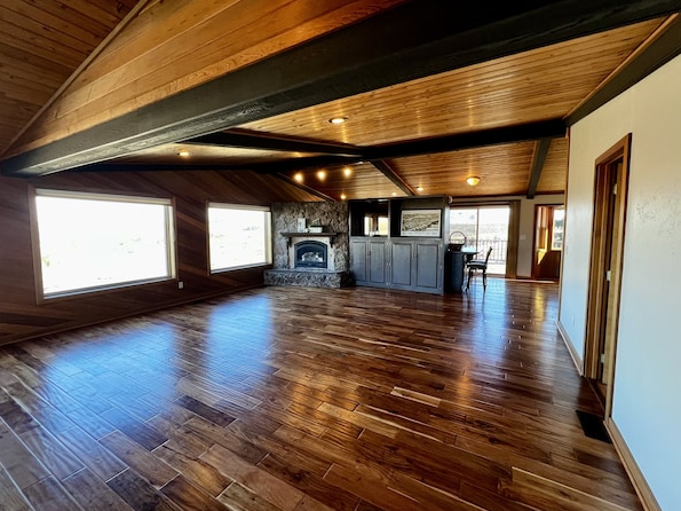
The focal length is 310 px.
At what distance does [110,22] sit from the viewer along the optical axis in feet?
7.06

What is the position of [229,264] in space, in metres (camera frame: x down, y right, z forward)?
(0.18, -2.45, 6.74)

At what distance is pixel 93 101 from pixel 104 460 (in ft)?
8.35

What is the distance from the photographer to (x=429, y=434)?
2162mm

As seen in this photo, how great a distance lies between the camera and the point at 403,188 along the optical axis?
7.40 m

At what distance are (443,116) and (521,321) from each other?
3.16 meters

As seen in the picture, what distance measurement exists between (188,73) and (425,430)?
9.07 ft

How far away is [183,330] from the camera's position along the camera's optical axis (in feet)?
13.9

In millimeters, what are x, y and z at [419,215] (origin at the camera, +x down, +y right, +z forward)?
(-925, 1830, 7102)

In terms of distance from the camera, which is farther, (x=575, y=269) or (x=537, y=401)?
(x=575, y=269)

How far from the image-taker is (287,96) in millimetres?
1487

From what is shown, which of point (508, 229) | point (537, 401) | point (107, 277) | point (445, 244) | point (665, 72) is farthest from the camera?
point (508, 229)

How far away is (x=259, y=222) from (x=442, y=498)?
6.66 meters

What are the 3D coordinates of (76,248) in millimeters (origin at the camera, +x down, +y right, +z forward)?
(-113, -3828, 4423)

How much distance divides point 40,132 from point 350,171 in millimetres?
4758

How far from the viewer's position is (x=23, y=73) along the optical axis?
239 cm

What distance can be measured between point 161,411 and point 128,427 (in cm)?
23

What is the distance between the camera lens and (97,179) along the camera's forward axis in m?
4.45

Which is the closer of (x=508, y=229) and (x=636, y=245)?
(x=636, y=245)

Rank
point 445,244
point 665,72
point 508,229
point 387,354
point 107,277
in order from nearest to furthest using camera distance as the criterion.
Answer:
point 665,72 < point 387,354 < point 107,277 < point 445,244 < point 508,229

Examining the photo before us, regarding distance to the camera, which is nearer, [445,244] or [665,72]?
[665,72]

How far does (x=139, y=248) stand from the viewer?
5146 mm

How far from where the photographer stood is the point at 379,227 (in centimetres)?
773
